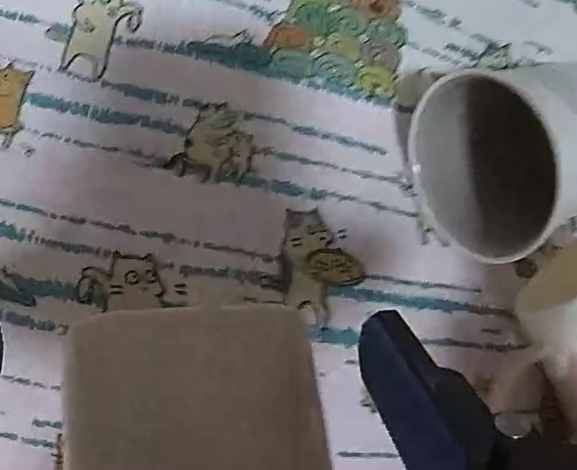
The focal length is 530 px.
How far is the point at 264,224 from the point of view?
0.212m

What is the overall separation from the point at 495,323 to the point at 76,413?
0.642ft

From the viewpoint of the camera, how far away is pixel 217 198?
20.8cm

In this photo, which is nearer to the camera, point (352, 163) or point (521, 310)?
point (521, 310)

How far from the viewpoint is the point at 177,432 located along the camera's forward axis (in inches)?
4.27

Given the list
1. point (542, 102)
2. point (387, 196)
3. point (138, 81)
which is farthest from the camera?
point (387, 196)

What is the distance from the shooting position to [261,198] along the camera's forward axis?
21.6cm

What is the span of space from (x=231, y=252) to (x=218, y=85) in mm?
81

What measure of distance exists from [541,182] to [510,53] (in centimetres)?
7.1

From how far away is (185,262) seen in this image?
0.192 m

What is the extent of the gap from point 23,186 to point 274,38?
13.8 centimetres

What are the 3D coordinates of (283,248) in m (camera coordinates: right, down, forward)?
(-0.002, 0.005, 0.211)

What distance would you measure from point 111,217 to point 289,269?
0.236ft

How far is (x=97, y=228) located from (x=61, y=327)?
0.040 m

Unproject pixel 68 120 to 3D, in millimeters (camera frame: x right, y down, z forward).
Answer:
(-88, -46, 196)

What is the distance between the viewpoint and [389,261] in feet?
0.748

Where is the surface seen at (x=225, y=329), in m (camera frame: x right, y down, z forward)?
(-0.014, 0.022, 0.123)

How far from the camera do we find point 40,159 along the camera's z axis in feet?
0.603

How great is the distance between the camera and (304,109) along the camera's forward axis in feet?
0.802

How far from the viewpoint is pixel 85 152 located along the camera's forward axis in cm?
19.3

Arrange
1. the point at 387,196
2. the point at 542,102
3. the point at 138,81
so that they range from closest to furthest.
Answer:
1. the point at 542,102
2. the point at 138,81
3. the point at 387,196

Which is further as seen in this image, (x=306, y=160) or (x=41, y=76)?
(x=306, y=160)

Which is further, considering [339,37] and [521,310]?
[339,37]
